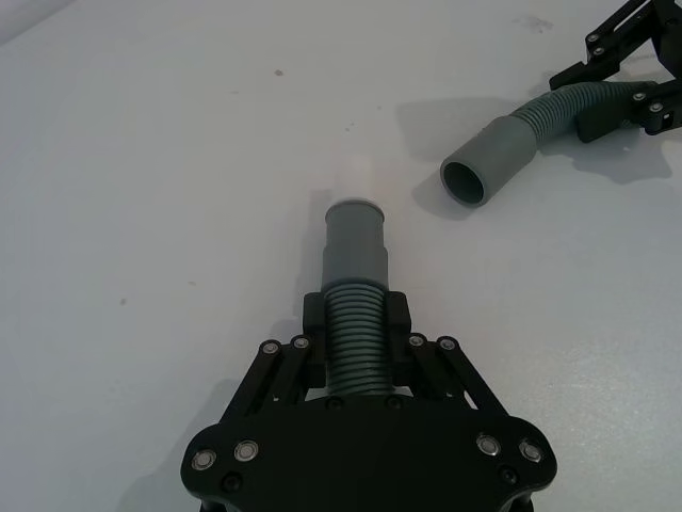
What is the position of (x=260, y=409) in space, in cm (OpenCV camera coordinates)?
(-2.3, 4.3, 11.9)

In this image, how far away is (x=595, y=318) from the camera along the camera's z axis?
16.1 cm

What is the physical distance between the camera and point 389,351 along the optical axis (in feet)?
0.466

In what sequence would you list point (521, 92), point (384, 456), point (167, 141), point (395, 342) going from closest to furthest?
point (384, 456) < point (395, 342) < point (167, 141) < point (521, 92)

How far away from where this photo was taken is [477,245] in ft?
0.561

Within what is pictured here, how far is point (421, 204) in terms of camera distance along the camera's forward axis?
0.179 meters

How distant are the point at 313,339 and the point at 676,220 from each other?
18.8cm

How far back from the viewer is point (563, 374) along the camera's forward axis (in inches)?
5.70

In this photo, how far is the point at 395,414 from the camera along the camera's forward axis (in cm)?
10.2

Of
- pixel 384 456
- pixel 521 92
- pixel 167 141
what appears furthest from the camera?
pixel 521 92

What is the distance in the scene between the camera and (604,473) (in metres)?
0.128

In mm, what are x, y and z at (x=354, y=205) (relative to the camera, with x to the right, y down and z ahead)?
(6, -21, 168)

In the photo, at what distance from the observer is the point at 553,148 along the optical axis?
218 mm

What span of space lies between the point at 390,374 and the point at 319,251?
2.05 inches

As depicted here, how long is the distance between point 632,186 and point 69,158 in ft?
0.852

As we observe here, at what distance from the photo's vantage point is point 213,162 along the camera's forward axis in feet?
0.568

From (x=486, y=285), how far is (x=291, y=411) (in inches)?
3.68

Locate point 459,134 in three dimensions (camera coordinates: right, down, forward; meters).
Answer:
(0.060, -0.062, 0.210)

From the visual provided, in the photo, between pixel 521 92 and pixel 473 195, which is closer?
pixel 473 195

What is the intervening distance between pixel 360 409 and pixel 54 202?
0.443ft

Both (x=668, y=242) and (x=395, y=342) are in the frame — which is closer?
(x=395, y=342)

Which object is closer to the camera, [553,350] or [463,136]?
[553,350]
